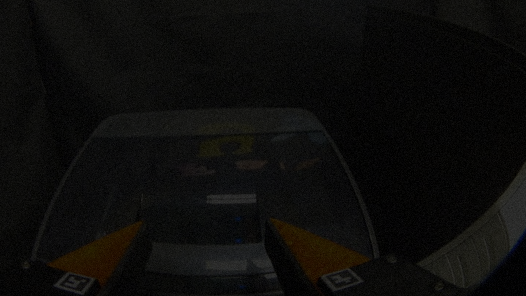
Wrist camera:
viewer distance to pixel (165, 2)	54.1 cm
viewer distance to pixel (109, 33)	50.6 cm
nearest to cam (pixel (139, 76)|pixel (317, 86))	pixel (139, 76)
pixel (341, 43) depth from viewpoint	77.6 cm
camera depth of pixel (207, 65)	70.3 cm
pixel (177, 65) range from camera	66.6 cm
